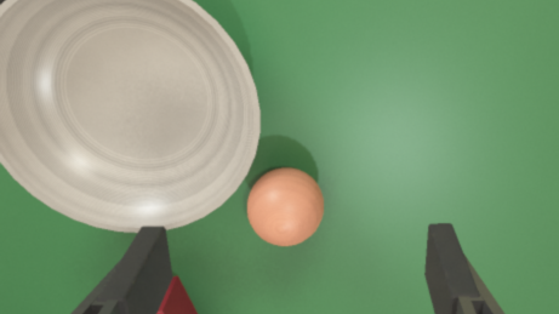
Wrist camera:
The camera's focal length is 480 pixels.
1. What's the left-right separation from the fingertips to the ball?
I'd say 1.3 cm left.
2. Give the end-effector-frame move to pixel 555,261, all three parts.
Head 14.3 cm right, 10.7 cm down and 12.5 cm forward.
3. The ball: how far in front of the fingers, along the direction the hand points?
Approx. 9.0 cm.
